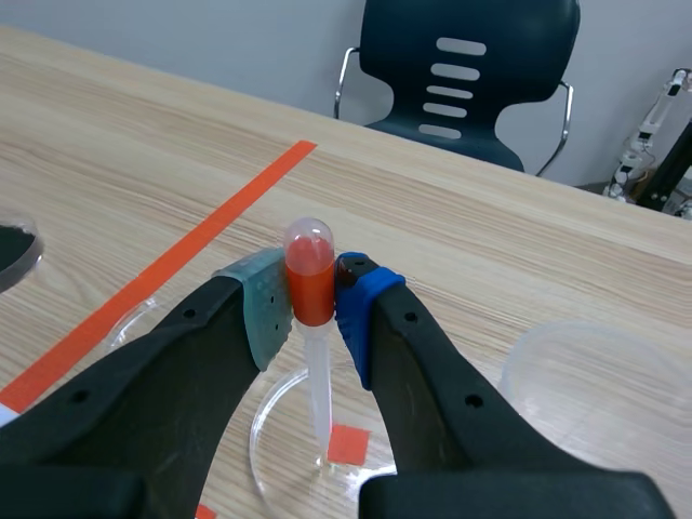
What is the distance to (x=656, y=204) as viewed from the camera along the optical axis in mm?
1549

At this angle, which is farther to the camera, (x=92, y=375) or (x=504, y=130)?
(x=504, y=130)

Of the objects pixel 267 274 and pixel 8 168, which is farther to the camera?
pixel 8 168

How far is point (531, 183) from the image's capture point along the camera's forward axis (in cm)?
41.9

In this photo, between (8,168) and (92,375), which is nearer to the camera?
(92,375)

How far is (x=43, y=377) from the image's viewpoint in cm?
22.7

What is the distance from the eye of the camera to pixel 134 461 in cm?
6.6

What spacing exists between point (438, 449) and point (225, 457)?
0.177 m

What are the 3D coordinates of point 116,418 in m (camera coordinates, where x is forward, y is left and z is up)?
(0.061, 0.034, -0.024)

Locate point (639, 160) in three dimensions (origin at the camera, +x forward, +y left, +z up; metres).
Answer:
(1.465, -1.006, 0.339)

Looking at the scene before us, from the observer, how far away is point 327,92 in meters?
1.107

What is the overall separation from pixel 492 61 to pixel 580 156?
758 millimetres

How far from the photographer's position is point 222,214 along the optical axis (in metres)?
0.341

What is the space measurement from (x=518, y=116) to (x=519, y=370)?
1.100 metres

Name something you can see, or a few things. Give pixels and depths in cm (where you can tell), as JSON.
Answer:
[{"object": "petri dish", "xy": [273, 424], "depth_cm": 22.0}, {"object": "dropper", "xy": [317, 380]}]

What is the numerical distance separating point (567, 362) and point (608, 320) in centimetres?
5.8

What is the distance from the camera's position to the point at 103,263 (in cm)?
29.1

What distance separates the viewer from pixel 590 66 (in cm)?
124.6
